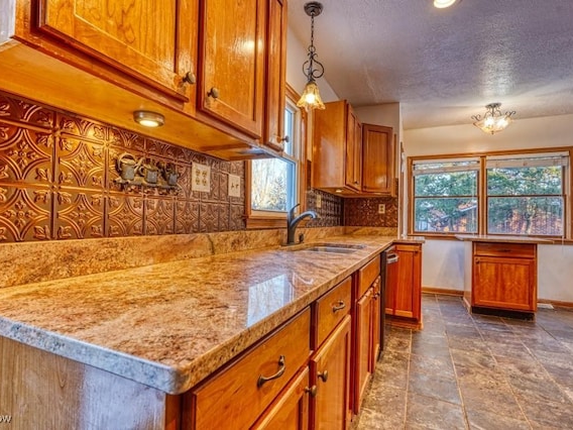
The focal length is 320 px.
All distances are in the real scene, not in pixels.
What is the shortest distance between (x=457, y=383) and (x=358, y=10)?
2.47m

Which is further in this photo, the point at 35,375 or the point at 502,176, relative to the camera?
the point at 502,176

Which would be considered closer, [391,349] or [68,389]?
[68,389]

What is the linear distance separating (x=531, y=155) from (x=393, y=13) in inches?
134

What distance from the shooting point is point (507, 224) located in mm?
4409

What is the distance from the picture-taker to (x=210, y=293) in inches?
29.3

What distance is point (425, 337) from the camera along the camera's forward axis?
113 inches

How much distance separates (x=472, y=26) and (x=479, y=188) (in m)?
2.83

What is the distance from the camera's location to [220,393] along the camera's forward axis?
49 centimetres

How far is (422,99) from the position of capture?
3609 millimetres

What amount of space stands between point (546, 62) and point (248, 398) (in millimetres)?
3504

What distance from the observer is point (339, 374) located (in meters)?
1.22

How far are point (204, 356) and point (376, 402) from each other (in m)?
1.77

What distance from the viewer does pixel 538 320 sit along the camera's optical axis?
3.48m

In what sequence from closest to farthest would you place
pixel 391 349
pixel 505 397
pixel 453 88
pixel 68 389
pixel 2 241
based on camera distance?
pixel 68 389 → pixel 2 241 → pixel 505 397 → pixel 391 349 → pixel 453 88

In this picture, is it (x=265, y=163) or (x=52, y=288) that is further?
(x=265, y=163)

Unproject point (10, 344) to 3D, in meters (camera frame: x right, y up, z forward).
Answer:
(-0.47, -0.22, 0.53)

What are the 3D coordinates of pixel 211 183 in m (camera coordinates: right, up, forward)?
(-0.34, 0.14, 1.43)

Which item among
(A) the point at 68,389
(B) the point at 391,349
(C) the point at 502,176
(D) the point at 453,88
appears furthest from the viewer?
(C) the point at 502,176

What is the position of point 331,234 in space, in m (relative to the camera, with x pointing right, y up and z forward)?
(0.46, -0.20, 3.27)

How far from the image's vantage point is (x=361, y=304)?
1.53 meters

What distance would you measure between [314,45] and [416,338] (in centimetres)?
261

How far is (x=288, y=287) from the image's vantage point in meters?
0.85
